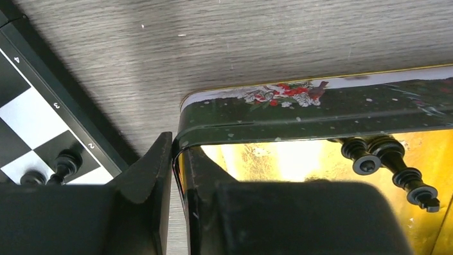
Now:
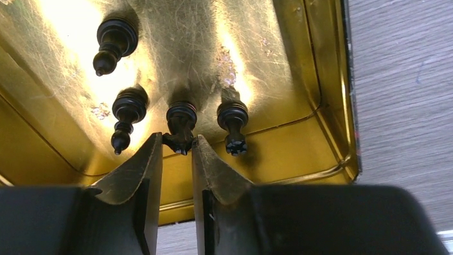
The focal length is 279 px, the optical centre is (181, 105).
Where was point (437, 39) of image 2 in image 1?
out of view
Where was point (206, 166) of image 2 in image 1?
on the gripper
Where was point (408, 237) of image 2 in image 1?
on the gripper
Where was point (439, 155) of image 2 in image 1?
out of view
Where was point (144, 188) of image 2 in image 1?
on the gripper
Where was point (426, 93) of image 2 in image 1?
out of view
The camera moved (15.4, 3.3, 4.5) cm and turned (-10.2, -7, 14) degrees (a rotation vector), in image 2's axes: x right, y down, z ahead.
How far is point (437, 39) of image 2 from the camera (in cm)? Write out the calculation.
In image 1: out of view, so can't triangulate
Estimated depth: about 13.3 cm
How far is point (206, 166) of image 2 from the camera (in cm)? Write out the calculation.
In image 1: it moves with the camera, so can't triangulate
Estimated depth: about 9.5 cm
